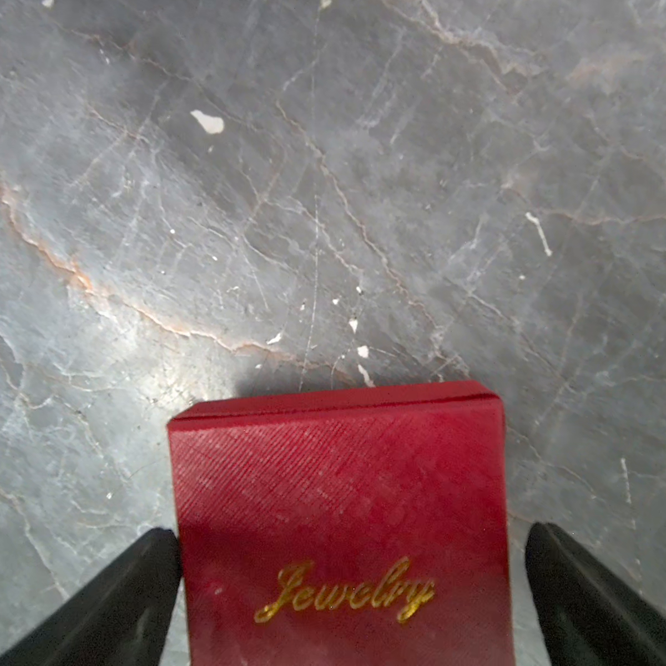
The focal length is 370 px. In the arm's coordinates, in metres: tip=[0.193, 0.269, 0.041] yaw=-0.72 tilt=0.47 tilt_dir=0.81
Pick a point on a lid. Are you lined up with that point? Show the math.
Lid: pixel (337, 463)
Where the gripper would land: (355, 544)
Error right in the picture ≈ -0.005 m
Error up in the picture ≈ 0.021 m
Picture right, in the arm's axes = (cos(yaw), sin(yaw)) = (cos(-0.72), sin(-0.72)) = (0.752, -0.659)
Picture up, in the arm's axes = (-sin(yaw), cos(yaw)) = (0.659, 0.752)
Move = error right × picture right + error up × picture up = -0.005 × (0.752, -0.659) + 0.021 × (0.659, 0.752) = (0.010, 0.019) m
Goal = tip + move = (0.193, 0.269) + (0.010, 0.019) = (0.203, 0.288) m
Length of the move = √(0.010² + 0.019²) = 0.021 m
Lined up (within 0.02 m)? 0.021 ≥ 0.02, so no
